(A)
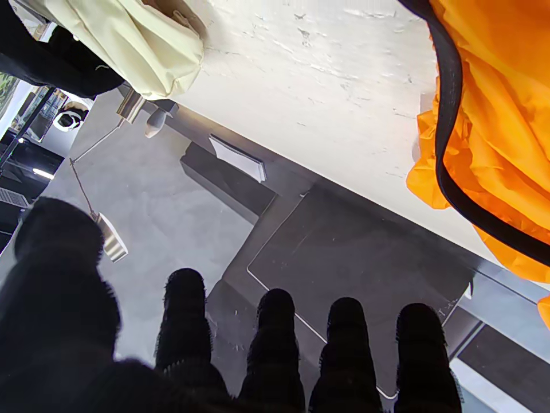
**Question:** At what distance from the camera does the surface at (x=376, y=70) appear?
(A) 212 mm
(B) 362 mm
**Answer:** A

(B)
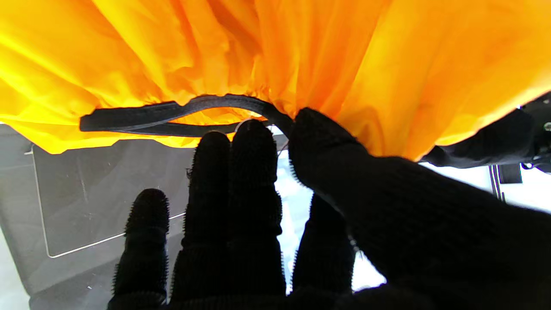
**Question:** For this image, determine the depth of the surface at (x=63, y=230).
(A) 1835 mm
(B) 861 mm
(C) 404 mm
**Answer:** C

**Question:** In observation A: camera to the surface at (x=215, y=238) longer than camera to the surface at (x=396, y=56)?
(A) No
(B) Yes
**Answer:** B

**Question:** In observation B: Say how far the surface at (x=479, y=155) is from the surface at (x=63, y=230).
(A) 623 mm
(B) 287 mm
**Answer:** A

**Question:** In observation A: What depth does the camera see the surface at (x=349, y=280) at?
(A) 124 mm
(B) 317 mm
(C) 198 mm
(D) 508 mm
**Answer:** D

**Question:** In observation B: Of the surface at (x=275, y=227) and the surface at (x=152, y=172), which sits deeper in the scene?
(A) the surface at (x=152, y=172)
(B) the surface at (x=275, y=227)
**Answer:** A

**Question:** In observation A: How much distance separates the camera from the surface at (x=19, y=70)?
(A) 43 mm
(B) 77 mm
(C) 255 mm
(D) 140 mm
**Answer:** C

